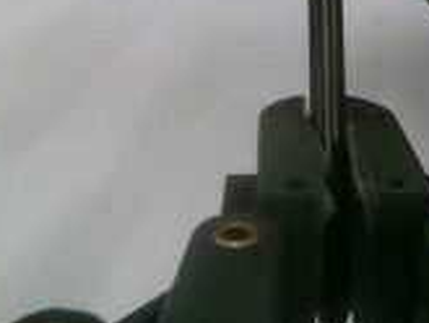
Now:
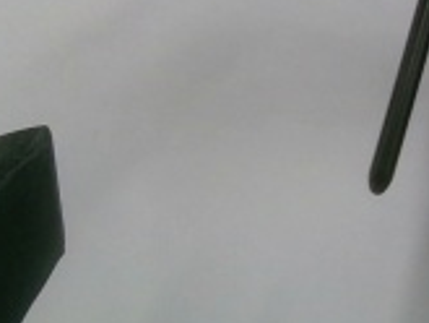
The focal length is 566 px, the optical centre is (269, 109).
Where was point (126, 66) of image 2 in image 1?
[21, 76]
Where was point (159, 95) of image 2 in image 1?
[61, 105]
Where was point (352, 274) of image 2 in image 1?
hidden
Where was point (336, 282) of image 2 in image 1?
hidden
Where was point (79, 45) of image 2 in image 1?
out of view
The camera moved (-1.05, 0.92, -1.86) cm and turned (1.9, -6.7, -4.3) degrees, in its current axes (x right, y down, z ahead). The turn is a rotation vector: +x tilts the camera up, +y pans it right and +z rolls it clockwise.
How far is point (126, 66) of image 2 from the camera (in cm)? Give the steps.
Match in image 1: (21, 76)
Lens distortion: small
With the camera's turn undone = (21, 76) rotated by (-1.9, 6.7, 4.3) degrees = (99, 81)
Parallax in x = 99 − 126 = -27 px
Pixels from centre = 99 − 269 = -170 px
Depth = (focal length × move right − pixels from centre × move ahead) ÷ parallax = (566 × (-1.05) − (-170) × (-1.86)) ÷ (-27) = (-594.3 − 316.2) ÷ (-27) = -910.5 ÷ (-27) = 33.7 cm
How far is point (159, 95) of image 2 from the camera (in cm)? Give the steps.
Match in image 1: (61, 105)
Lens distortion: small
With the camera's turn undone = (61, 105) rotated by (-1.9, 6.7, 4.3) degrees = (133, 111)
Parallax in x = 133 − 159 = -26 px
Pixels from centre = 133 − 269 = -136 px
Depth = (focal length × move right − pixels from centre × move ahead) ÷ parallax = (566 × (-1.05) − (-136) × (-1.86)) ÷ (-26) = (-594.3 − 252.96) ÷ (-26) = -847.26 ÷ (-26) = 32.6 cm
